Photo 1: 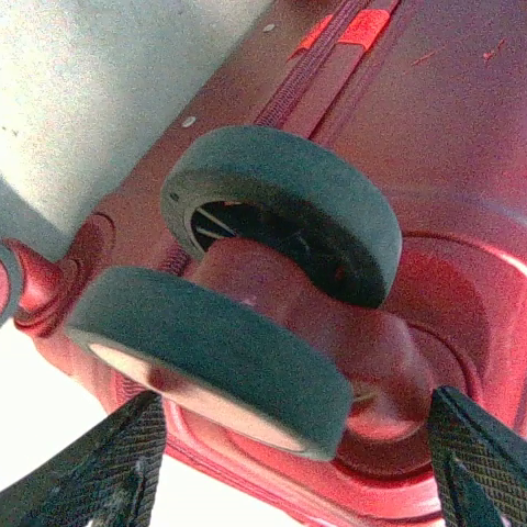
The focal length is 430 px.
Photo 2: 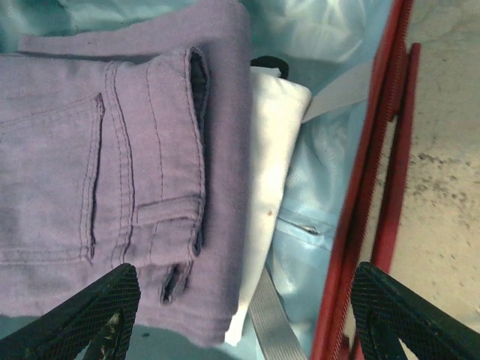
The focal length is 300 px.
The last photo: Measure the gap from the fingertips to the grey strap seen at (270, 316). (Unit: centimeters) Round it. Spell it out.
twelve centimetres
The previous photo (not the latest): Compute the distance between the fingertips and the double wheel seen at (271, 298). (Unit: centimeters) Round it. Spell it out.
three centimetres
